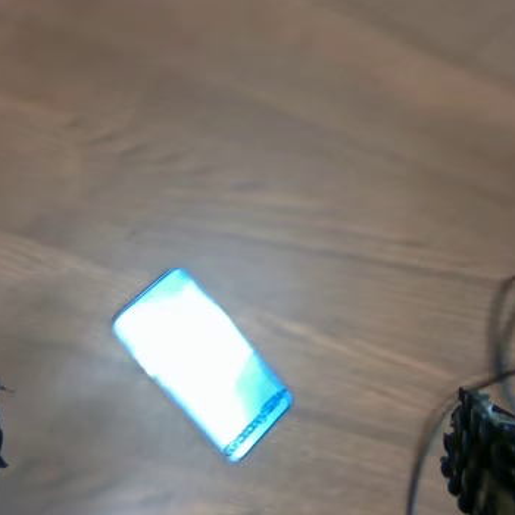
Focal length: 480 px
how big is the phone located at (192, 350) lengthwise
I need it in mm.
157
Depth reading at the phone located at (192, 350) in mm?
404
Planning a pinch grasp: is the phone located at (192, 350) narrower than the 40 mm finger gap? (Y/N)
N.
